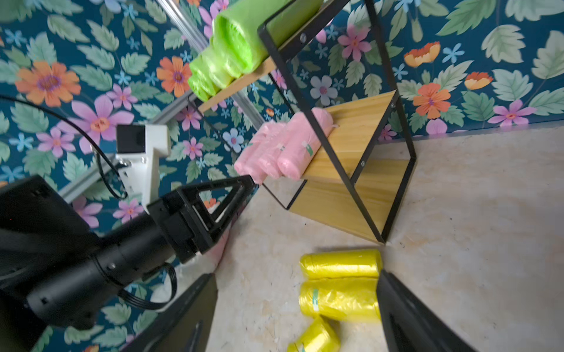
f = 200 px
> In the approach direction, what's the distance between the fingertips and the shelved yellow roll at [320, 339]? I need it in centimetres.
~9.0 cm
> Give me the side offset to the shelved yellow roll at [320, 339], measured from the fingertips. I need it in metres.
Right 0.040 m
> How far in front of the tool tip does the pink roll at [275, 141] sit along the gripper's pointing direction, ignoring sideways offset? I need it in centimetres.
~29.9 cm
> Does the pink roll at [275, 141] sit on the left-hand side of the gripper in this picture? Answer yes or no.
Yes
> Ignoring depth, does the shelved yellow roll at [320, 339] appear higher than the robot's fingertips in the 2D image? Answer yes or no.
No
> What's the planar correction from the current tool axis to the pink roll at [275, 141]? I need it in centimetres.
Left 3.4 cm / down 3.2 cm
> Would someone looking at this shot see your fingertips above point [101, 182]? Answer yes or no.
No
